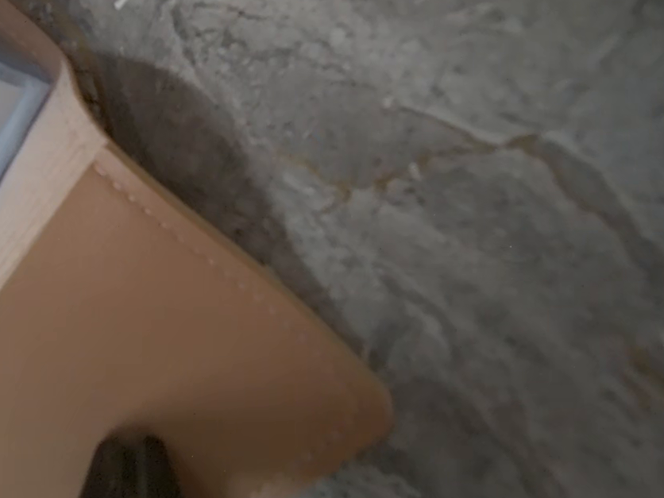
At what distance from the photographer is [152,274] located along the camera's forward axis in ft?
0.273

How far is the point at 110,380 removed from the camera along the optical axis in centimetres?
8.8

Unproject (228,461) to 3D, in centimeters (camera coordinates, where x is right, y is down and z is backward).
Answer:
(-1.8, 3.2, -9.2)

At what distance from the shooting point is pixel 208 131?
0.281ft

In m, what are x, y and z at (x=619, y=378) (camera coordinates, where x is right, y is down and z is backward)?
(0.034, 0.014, -0.088)

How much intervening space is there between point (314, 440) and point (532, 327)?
0.112 ft

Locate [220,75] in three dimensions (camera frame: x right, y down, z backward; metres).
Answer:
(-0.017, -0.026, -0.083)

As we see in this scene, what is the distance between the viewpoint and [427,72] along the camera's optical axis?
81 mm

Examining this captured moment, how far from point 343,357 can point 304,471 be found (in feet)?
0.061

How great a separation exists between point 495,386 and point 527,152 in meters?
0.031

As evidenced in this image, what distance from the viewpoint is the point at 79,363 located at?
0.284ft

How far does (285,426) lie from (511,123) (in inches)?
2.07

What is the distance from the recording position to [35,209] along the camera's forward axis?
0.081 m

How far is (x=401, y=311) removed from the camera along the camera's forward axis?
3.52 inches

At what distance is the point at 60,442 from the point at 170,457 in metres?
0.020

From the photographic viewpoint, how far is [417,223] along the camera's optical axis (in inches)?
3.39

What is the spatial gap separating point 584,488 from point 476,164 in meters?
0.043

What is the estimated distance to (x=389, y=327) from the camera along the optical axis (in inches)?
3.54
